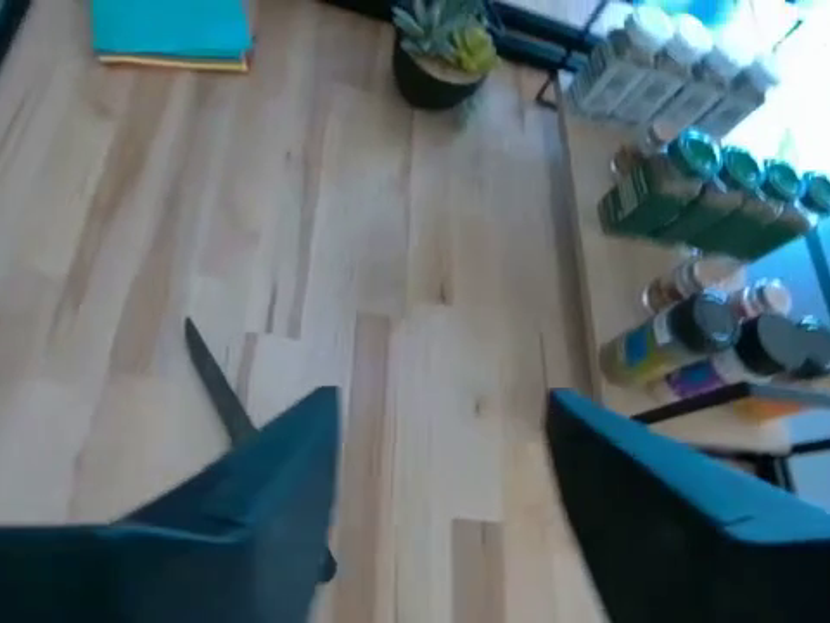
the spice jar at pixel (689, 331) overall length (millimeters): 108
